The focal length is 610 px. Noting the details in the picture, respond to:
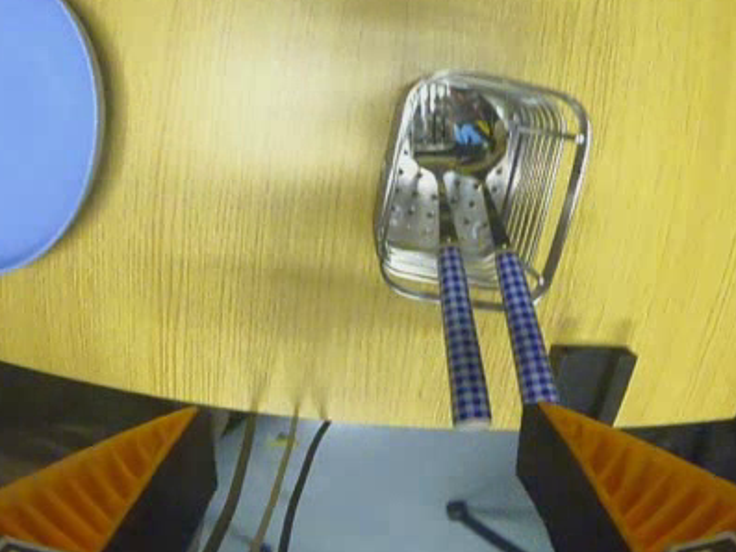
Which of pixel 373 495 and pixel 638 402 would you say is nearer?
pixel 638 402

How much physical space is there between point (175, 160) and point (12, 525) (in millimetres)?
276

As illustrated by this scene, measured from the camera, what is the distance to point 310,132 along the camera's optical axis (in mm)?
325

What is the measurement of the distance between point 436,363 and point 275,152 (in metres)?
0.176

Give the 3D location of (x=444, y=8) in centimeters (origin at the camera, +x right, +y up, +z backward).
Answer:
(4.2, 16.8, -30.2)

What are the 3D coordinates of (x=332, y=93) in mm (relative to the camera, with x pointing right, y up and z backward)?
(-20, 114, -318)

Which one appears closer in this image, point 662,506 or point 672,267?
point 662,506

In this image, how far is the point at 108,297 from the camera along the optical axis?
1.167ft

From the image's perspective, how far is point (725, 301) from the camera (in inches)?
14.38

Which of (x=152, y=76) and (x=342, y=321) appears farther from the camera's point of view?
(x=342, y=321)

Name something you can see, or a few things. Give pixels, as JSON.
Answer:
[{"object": "fork", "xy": [449, 276]}, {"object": "wire cutlery holder", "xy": [555, 175]}]

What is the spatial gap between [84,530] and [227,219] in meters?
0.267

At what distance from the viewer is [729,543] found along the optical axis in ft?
0.249

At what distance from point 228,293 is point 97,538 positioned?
27.2cm

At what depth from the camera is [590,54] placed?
311mm

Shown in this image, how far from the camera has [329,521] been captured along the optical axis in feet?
4.146

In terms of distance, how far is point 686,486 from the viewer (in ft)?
0.338

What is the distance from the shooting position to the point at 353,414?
38.5 cm
